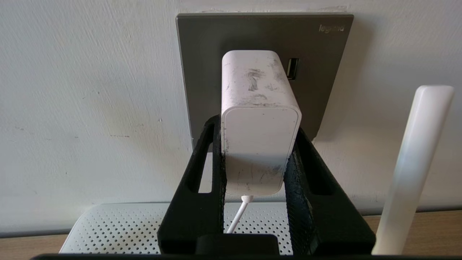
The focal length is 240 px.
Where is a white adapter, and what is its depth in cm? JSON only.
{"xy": [260, 110], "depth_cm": 8.7}
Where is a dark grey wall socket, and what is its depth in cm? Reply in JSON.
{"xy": [307, 37], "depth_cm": 12.1}
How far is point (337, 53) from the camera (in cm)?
12.7
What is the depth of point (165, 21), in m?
0.120
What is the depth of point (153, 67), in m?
0.135
